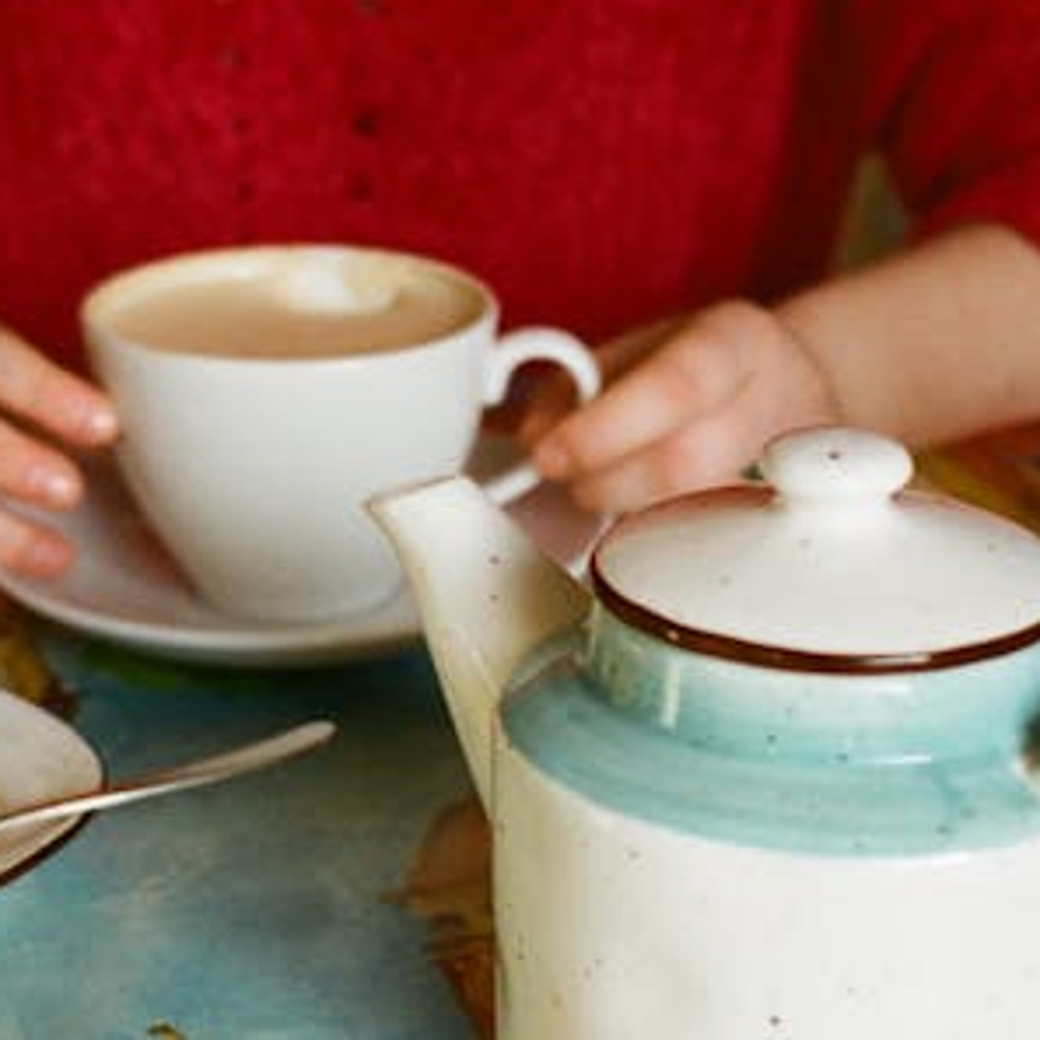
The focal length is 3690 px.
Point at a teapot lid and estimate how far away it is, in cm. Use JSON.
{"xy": [831, 565], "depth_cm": 73.3}
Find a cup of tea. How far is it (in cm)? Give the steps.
Position in the image: (302, 407)
Edges: (117, 453), (583, 344)
Apparent size = √((583 − 117)² + (453 − 344)²) = 479 px
Real size ≈ 13.0 cm
Distance from the camera = focal length × real size ÷ apparent size = 3690 × 13.0 ÷ 479 = 100.1 cm
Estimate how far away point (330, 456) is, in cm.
98.9
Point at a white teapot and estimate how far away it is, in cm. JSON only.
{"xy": [842, 852], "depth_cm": 70.8}
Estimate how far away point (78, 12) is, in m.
1.278
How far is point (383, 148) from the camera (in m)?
1.300
